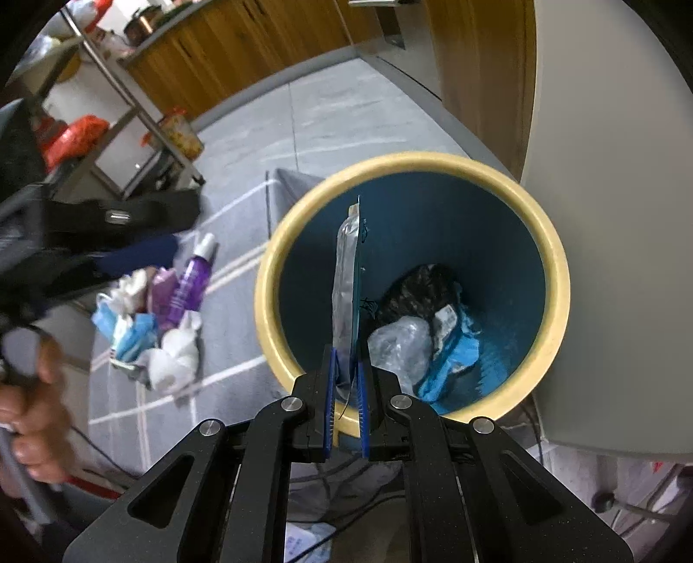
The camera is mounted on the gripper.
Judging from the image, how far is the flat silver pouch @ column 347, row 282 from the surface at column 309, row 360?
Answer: 5.7 inches
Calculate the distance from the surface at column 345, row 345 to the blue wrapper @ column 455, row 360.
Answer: 12.3 inches
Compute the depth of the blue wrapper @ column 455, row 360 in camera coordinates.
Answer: 14.2 inches
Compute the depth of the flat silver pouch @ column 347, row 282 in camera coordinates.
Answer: 4.1 inches
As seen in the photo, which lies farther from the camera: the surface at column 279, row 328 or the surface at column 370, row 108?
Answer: The surface at column 370, row 108
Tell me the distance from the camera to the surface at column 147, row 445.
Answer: 8.8 inches
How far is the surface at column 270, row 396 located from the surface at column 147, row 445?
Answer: 8.9 inches
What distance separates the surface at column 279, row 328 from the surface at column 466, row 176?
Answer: 8.6 inches
